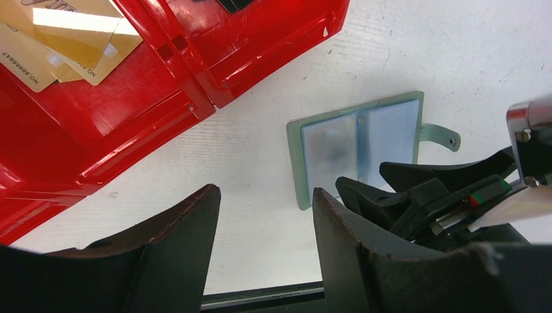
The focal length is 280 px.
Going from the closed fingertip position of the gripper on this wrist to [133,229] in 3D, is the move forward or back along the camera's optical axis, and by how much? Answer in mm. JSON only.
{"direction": "back", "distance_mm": 61}

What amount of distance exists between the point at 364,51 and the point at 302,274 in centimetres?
27.9

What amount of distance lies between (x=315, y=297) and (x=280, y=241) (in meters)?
0.125

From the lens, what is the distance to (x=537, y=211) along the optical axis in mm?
140

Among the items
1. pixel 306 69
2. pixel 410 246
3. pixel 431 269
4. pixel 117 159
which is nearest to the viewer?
pixel 431 269

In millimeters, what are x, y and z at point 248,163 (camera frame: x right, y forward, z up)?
(-26, 285, -3)

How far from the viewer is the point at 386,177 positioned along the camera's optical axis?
0.282m

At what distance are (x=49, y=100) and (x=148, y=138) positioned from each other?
8.3 cm

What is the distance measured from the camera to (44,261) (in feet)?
0.136

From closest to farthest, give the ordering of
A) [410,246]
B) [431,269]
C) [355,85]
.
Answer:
[431,269] < [410,246] < [355,85]

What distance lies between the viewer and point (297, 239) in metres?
0.344

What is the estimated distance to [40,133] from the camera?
19.3 cm

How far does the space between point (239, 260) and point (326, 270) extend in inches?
9.57

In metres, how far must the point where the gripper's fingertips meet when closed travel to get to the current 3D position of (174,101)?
0.115

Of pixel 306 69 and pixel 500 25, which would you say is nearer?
pixel 306 69

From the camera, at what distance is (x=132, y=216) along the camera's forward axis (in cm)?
27.1

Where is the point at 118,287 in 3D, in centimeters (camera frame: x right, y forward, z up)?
(-3.2, 5.6, -2.6)

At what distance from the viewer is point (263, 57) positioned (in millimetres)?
204

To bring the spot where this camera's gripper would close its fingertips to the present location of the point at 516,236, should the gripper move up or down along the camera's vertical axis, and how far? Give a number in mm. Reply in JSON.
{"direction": "down", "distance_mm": 28}

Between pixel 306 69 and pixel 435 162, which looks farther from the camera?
pixel 435 162

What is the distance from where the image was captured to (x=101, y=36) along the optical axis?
0.199 metres

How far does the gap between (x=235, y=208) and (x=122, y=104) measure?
0.147 metres

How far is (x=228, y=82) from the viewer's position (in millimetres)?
202

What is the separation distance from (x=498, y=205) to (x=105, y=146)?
0.260 m

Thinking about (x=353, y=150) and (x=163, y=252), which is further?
(x=353, y=150)

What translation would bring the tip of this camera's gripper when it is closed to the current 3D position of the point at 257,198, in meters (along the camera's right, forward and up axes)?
(-0.013, 0.155, -0.024)

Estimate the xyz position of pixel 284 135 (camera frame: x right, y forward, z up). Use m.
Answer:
(0.010, 0.285, 0.024)
